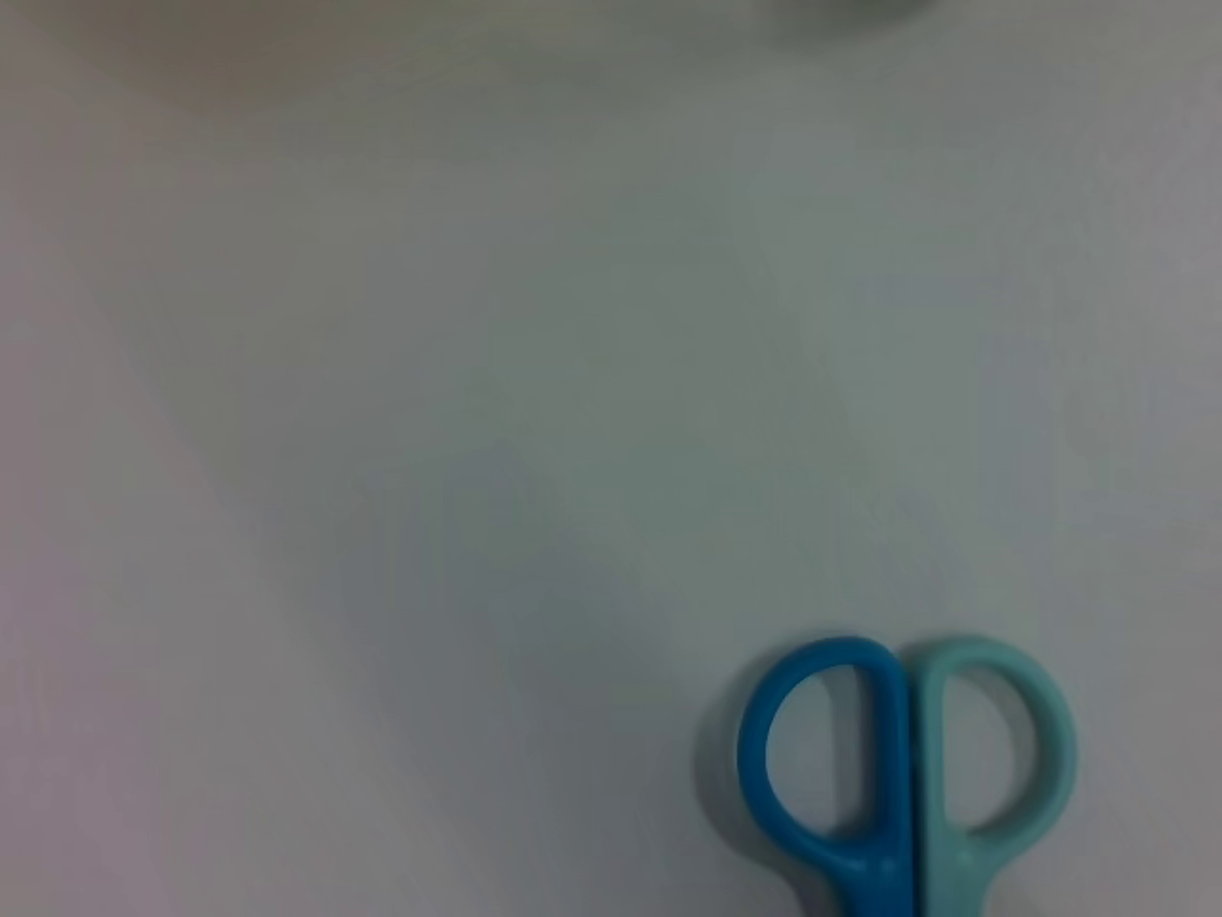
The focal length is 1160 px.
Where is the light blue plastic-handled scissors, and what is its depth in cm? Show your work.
Pixel: (913, 864)
Edge pixels: (739, 776), (1074, 776)
Apparent span = 1074 - 739 = 335 px
Physical span ≈ 5.4 cm
Distance from the camera = focal length · physical span / apparent span = 1160 · 5.4 / 335 = 18.7 cm
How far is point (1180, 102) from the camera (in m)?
0.196
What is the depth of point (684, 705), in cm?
18.8
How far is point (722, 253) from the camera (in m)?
0.192
